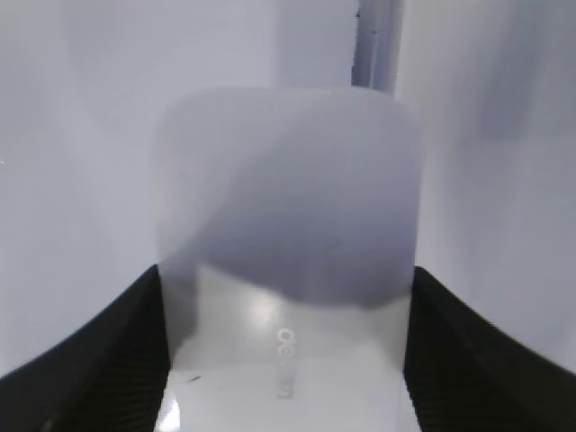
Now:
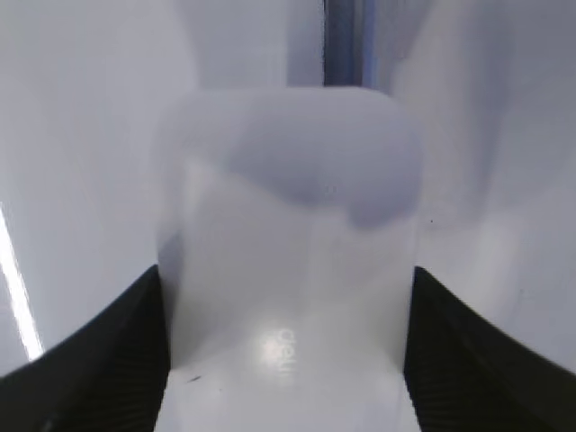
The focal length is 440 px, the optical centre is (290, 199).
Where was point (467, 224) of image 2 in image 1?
[446, 228]
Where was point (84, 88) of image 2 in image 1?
[210, 107]
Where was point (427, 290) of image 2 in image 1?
on the gripper
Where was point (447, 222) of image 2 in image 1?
[432, 226]
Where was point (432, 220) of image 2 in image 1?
[422, 223]
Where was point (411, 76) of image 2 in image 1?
[411, 123]
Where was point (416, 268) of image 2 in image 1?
on the gripper
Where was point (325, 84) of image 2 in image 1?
hidden
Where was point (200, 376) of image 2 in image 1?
moved
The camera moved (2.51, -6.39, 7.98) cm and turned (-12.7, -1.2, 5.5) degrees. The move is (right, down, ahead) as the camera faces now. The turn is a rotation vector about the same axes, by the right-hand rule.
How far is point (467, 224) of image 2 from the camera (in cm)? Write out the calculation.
In image 1: (446, 228)
Lens distortion: small
Corrected for the turn = (446, 228) rotated by (12.7, 1.2, -5.5) degrees = (456, 114)
Parallax in y = 114 - 224 = -110 px
Pixels from centre = 114 - 199 = -85 px
Depth = (focal length · move down - pixels from centre · move ahead) / parallax = (440 · (-6.39) - (-85) · 7.98) / (-110) = (-2811.6 - (-678.3)) / (-110) = -2133.3 / (-110) = 19.4 cm
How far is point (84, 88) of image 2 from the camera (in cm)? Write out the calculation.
In image 1: (210, 107)
Lens distortion: small
Corrected for the turn = (210, 107) rotated by (12.7, 1.2, -5.5) degrees = (200, 8)
Parallax in x = 200 - 84 = 116 px
Pixels from centre = 200 - 290 = -90 px
Depth = (focal length · move right - pixels from centre · move ahead) / parallax = (440 · 2.51 - (-90) · 7.98) / 116 = (1104.4 - (-718.2)) / 116 = 1822.6 / 116 = 15.7 cm
